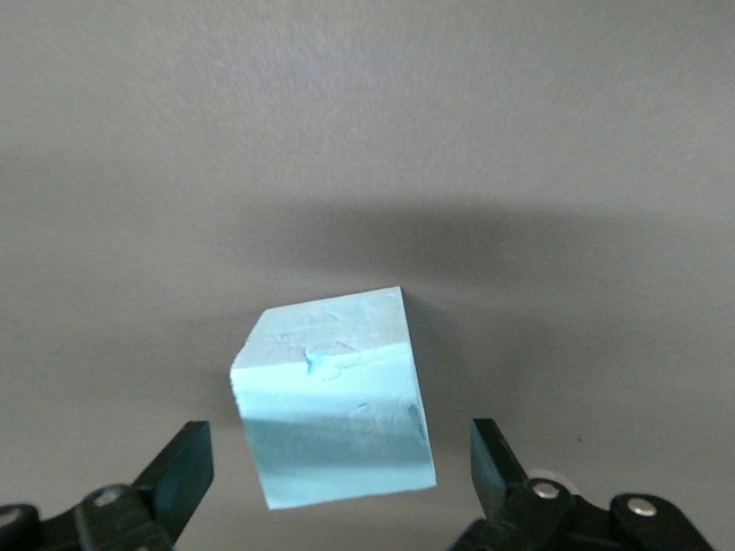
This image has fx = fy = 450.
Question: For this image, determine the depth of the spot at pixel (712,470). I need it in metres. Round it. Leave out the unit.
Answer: 0.22

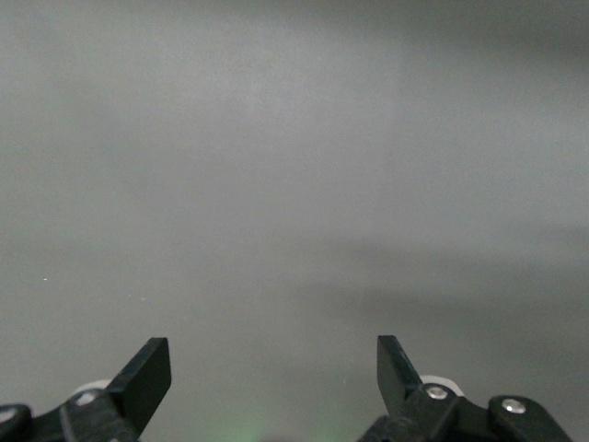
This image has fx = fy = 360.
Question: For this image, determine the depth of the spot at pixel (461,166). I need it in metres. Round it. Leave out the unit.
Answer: 0.54

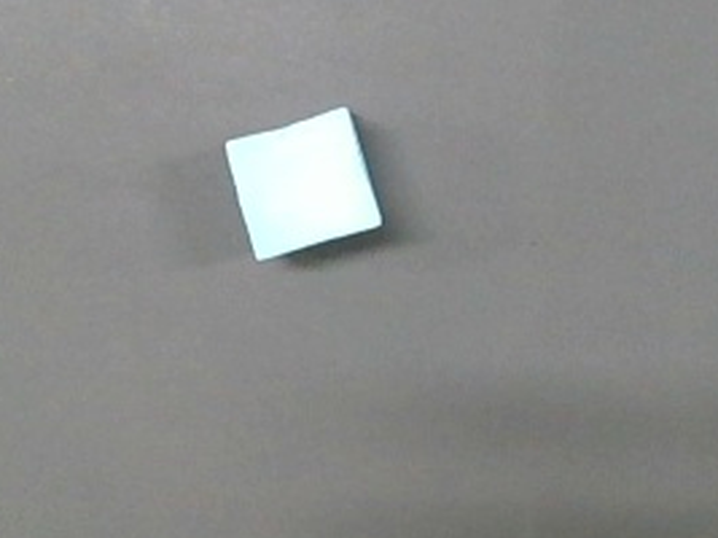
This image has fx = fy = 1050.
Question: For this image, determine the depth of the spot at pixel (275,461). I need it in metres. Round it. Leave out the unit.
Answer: 0.57

